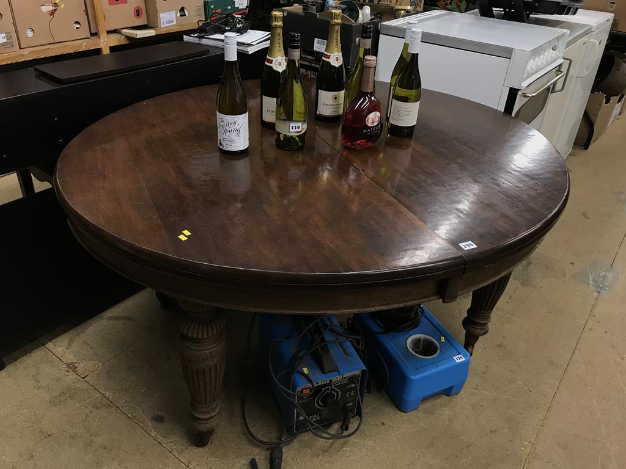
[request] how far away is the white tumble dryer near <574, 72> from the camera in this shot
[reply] 3.6 m
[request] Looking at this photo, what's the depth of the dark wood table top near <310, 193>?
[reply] 2.0 m
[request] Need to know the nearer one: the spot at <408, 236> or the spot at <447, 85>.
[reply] the spot at <408, 236>
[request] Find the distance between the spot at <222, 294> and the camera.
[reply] 1.8 m
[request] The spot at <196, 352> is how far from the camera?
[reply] 2.1 m
